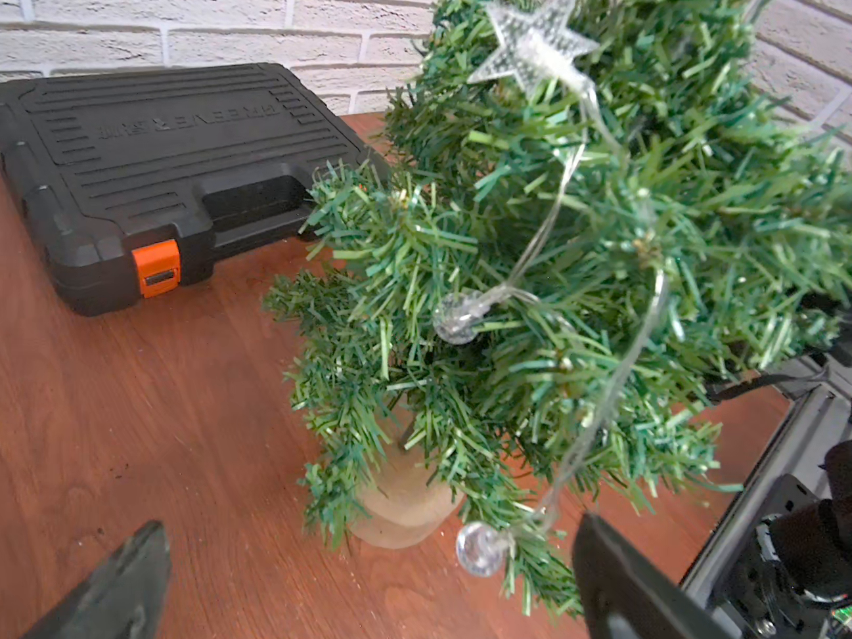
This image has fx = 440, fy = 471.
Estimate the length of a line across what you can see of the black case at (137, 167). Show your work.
Real span ≈ 34.9 cm
Edge pixels: (20, 209), (322, 103)
Span in pixels = √((322 - 20)² + (209 - 103)²) = 320 px
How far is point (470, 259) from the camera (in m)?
0.15
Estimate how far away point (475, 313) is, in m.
0.14
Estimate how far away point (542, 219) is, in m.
0.14
